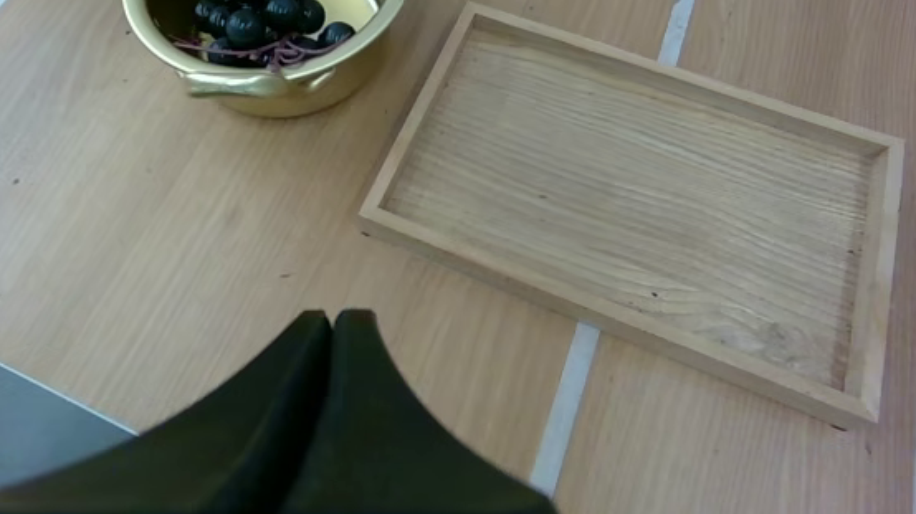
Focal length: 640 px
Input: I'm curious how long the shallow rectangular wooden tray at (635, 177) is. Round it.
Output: 10 in
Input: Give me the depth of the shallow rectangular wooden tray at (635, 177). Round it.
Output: 14 in
